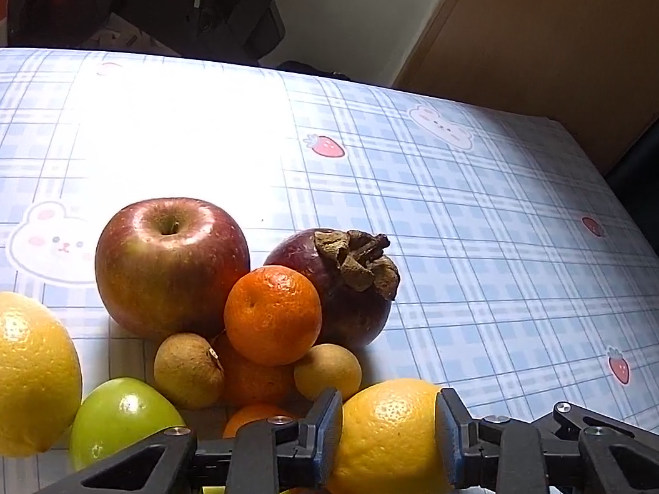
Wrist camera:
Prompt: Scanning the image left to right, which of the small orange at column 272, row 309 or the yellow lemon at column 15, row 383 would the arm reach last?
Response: the small orange

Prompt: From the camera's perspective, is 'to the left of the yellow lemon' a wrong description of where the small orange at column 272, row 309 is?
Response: yes

